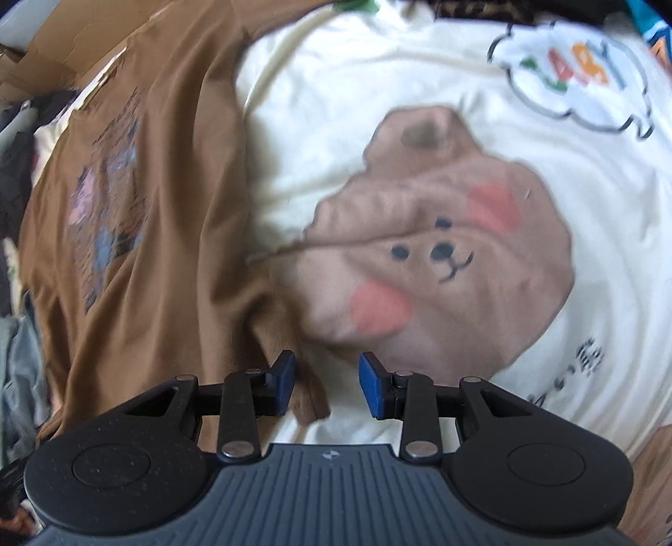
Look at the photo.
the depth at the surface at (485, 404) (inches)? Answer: 2.8 inches
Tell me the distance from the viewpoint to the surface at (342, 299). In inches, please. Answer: 7.6 inches
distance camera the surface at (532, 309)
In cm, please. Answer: 16.9 centimeters
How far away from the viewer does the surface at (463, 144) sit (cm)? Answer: 18.8 centimeters
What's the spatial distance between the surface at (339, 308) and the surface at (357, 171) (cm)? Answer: 9.5 centimeters
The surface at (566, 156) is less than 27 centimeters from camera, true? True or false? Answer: True
